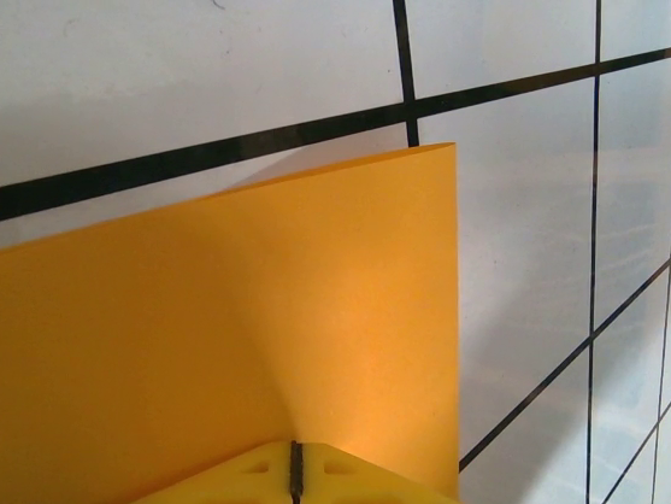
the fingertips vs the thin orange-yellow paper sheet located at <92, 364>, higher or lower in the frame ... lower
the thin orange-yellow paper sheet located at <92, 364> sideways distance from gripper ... left by 0.029 m
